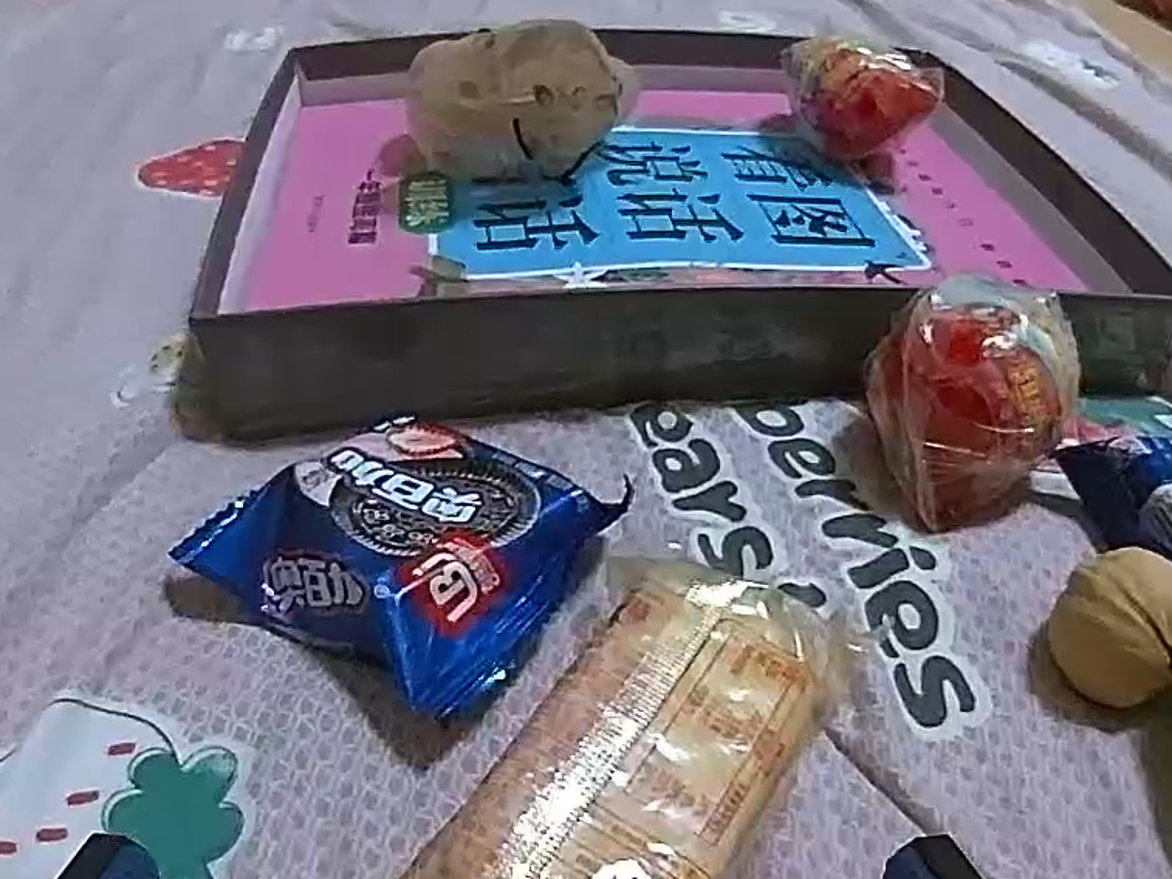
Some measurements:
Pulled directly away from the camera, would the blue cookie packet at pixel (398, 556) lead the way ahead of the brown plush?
no
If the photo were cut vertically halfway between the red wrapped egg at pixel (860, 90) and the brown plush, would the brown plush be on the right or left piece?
left
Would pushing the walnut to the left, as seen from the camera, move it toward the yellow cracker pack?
yes
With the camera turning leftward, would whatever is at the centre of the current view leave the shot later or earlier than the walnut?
later
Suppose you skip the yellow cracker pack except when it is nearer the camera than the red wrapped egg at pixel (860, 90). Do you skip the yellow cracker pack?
no
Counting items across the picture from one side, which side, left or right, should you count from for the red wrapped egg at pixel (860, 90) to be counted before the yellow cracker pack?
right
